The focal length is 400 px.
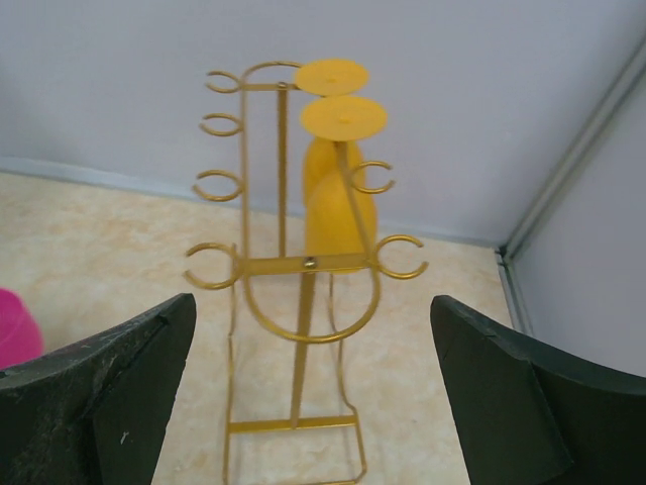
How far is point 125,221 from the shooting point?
690 mm

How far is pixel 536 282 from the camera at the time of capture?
68.2cm

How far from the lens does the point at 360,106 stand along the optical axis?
13.91 inches

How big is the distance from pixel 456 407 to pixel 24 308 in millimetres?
426

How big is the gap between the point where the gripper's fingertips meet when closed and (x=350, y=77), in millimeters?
305

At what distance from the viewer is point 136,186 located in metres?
0.755

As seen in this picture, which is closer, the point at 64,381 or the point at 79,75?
the point at 64,381

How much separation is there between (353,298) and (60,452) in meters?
0.577

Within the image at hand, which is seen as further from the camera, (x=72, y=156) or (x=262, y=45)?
(x=72, y=156)

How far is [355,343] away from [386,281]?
0.133 m

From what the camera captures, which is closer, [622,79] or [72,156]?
[622,79]

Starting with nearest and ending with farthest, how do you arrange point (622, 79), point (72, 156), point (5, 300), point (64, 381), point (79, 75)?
point (64, 381) → point (5, 300) → point (622, 79) → point (79, 75) → point (72, 156)

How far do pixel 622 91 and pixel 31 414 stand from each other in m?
0.695

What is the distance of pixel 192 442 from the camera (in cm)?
46.9

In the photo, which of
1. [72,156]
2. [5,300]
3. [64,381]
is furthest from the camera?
[72,156]

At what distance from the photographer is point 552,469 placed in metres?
0.074

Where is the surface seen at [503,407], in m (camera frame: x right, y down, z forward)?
(0.042, 0.038, 0.092)

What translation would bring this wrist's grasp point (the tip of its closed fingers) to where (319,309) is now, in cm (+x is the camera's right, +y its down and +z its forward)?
(-0.2, 7.9, 46.8)

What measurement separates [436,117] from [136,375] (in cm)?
61.1

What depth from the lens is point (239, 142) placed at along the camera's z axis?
686 mm

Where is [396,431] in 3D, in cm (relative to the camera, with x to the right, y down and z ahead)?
(9.4, 23.9, 50.5)

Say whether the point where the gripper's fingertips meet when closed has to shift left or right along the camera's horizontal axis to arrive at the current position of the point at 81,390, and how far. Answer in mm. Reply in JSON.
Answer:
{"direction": "left", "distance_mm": 44}

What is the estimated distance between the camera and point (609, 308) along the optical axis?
0.509 metres

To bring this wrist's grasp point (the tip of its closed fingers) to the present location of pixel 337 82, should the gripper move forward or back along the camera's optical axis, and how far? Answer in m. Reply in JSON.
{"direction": "forward", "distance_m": 0.233}

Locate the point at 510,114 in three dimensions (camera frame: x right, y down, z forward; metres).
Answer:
(0.287, -0.201, 0.602)

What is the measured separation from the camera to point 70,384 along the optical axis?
0.242 feet

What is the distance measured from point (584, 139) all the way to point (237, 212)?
1.917 feet
